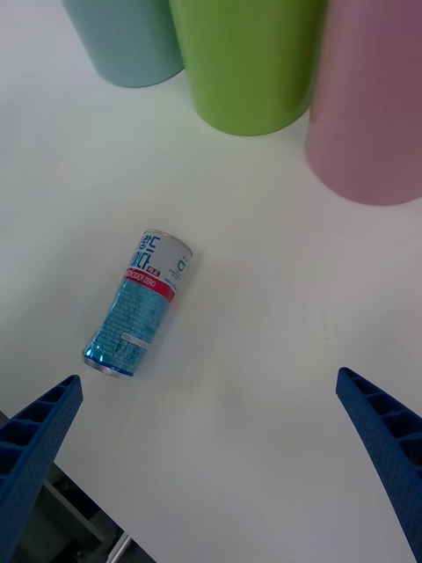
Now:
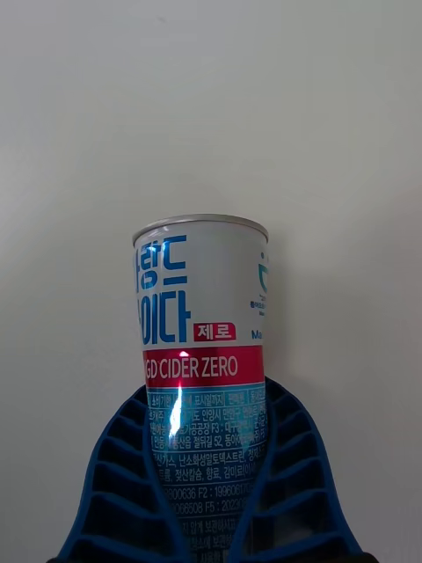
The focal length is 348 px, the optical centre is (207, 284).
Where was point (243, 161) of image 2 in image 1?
[151, 209]
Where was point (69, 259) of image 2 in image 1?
[77, 259]
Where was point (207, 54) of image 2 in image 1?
[133, 166]
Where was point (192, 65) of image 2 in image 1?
[127, 171]
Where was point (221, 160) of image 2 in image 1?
[142, 210]
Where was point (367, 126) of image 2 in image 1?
[201, 190]
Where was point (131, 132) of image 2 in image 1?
[101, 202]
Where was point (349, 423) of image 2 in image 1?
[200, 303]
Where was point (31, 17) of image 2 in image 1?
[49, 155]
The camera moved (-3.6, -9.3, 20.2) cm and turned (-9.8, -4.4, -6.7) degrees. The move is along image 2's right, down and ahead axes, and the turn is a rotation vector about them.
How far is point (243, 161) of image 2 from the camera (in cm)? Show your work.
Same point in image 1: (151, 209)
Lens distortion: small
With the camera's turn undone = (151, 209) rotated by (9.8, 4.4, 6.7) degrees = (189, 140)
Parallax in x = 189 - 243 = -54 px
Pixels from centre = 189 - 207 = -18 px
Depth = (focal length × move right - pixels from centre × move ahead) / parallax = (348 × (-3.6) - (-18) × 20.2) / (-54) = (-1252.8 - (-363.6)) / (-54) = -889.2 / (-54) = 16.5 cm
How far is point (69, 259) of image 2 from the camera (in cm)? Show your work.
Same point in image 1: (77, 259)
Lens distortion: small
With the camera's turn undone = (77, 259) rotated by (9.8, 4.4, 6.7) degrees = (110, 186)
Parallax in y = 186 - 259 = -73 px
Pixels from centre = 186 - 284 = -98 px
Depth = (focal length × move down - pixels from centre × move ahead) / parallax = (348 × (-9.3) - (-98) × 20.2) / (-73) = (-3236.4 - (-1979.6)) / (-73) = -1256.8 / (-73) = 17.2 cm
